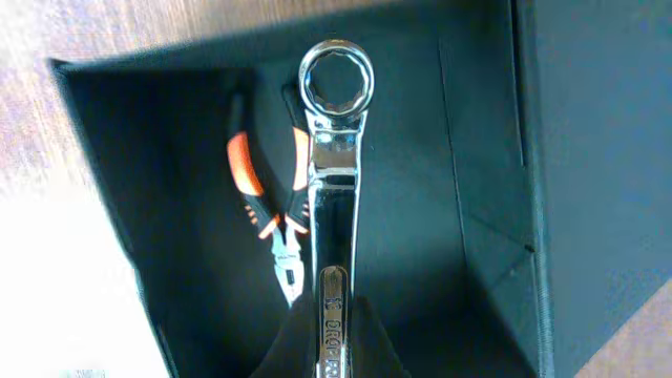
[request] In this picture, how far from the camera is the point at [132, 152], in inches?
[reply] 6.6
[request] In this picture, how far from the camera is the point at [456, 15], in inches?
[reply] 7.0
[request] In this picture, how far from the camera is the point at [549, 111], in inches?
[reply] 5.8
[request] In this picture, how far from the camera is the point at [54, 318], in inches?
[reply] 9.3
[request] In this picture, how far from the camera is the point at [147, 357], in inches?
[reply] 9.7
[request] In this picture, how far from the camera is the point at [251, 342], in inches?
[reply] 9.4
